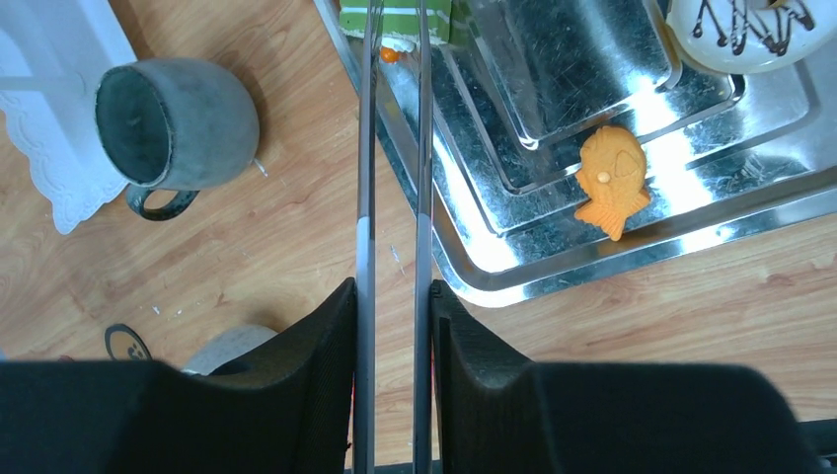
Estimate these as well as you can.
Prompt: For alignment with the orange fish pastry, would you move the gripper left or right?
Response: right

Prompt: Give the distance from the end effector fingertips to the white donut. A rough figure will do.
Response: 0.18 m

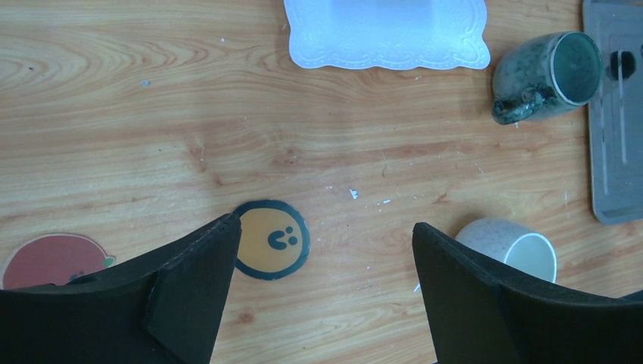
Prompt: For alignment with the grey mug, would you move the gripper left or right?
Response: right

